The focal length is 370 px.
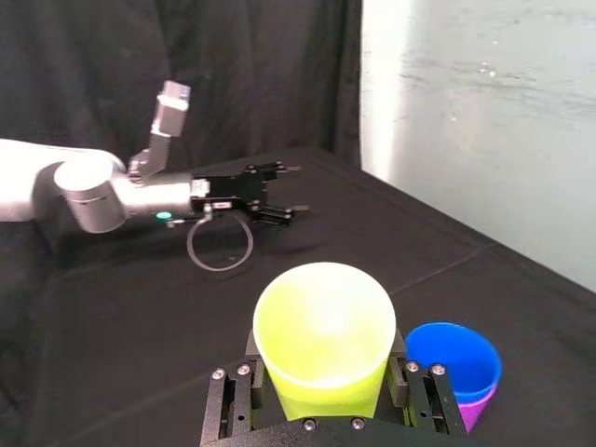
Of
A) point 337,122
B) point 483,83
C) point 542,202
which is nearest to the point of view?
point 542,202

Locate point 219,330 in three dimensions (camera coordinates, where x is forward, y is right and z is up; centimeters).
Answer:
(41.6, -9.4, -11.5)

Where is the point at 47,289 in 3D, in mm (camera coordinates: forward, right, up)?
(497, -348, -82)

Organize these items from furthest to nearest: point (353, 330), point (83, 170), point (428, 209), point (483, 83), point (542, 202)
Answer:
point (483, 83) > point (542, 202) > point (428, 209) > point (83, 170) > point (353, 330)

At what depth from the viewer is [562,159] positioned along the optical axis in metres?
0.678

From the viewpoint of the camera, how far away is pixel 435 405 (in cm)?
14.6

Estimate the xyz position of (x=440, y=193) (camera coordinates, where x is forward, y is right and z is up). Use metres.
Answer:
(0.991, 0.375, 0.098)

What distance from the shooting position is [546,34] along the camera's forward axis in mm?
652

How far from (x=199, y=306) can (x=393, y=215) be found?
0.352 metres

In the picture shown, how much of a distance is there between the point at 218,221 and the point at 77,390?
1.109 feet

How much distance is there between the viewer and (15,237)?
77.6cm

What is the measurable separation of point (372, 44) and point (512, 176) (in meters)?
0.498

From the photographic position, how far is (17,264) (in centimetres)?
79.5

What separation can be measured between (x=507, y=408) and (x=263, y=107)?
780mm

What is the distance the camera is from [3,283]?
798 millimetres

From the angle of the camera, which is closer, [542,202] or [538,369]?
[538,369]

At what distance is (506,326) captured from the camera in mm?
398

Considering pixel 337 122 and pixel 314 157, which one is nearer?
pixel 314 157

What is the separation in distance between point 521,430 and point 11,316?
0.993 meters

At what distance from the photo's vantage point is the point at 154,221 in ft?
2.127

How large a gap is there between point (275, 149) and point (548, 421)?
79.7cm

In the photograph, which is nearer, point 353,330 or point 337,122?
point 353,330

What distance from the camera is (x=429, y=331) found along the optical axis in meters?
0.286
